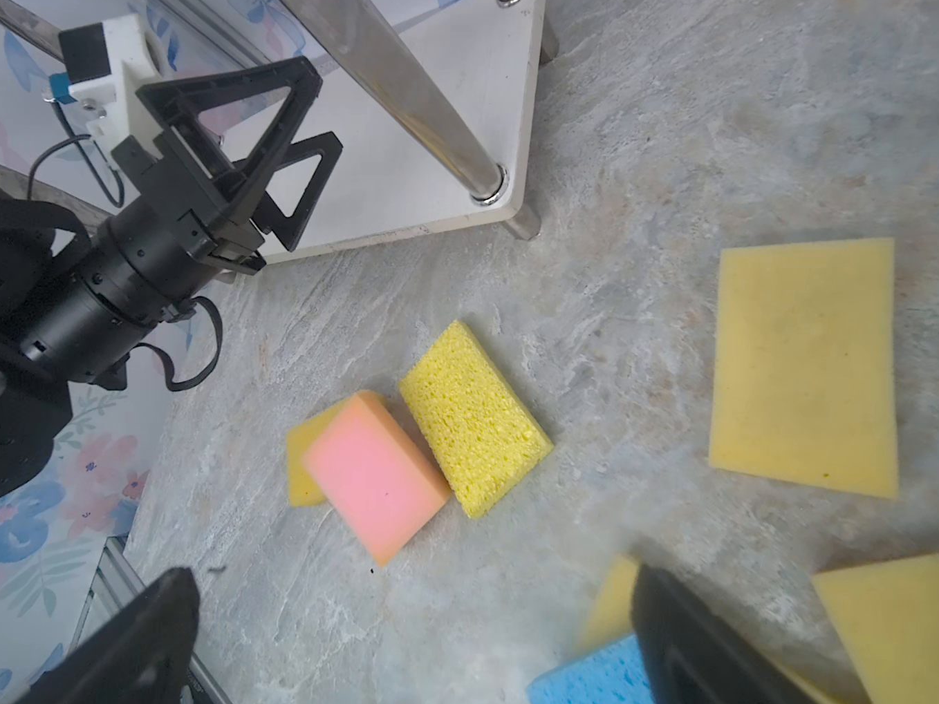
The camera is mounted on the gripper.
which way to nudge the arm for the blue sponge near (590, 698), left or right
Tell me briefly.
Confirmed: right.
Tell me the sideways offset of the bright yellow sponge near (489, 442) relative to the end effector. [cm] Tell me briefly.
About 5.5cm right, I think.
distance from fingertips to the pale sponge near (378, 479), in cm? Answer in a sentence.
The fingertips are 25.7cm from the pale sponge near (378, 479).
From the tips of the fingers, how far forward along the approach axis is the blue sponge near (590, 698), in cm? Tell me briefly.
Around 6.9cm forward.
How far up or down in the gripper frame must the TCP shift to be aligned with the blue sponge near (590, 698), in cm? Answer in a sentence.
Nudge it 17.5cm down.
Report the depth value at the bright yellow sponge near (489, 442). [cm] Tell me briefly.
33.1cm, roughly.
